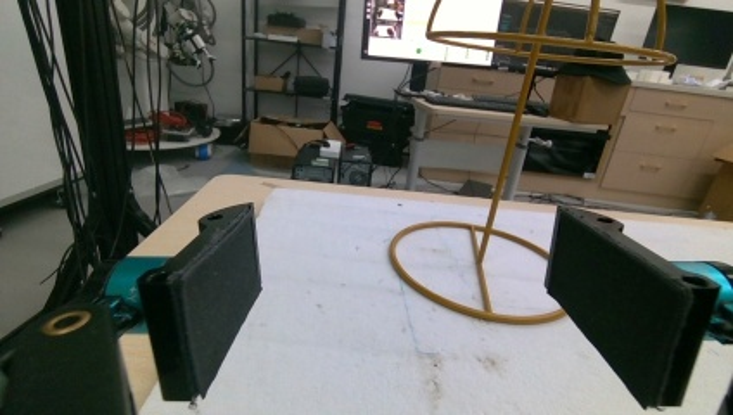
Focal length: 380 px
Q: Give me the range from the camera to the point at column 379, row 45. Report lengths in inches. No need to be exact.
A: 66
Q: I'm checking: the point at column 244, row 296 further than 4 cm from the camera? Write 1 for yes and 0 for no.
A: 1
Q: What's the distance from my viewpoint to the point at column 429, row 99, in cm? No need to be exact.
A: 162
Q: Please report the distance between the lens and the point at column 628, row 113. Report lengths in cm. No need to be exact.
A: 263
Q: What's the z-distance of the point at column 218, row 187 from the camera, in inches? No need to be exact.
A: 19
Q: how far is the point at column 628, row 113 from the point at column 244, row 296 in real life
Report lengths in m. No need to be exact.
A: 3.23
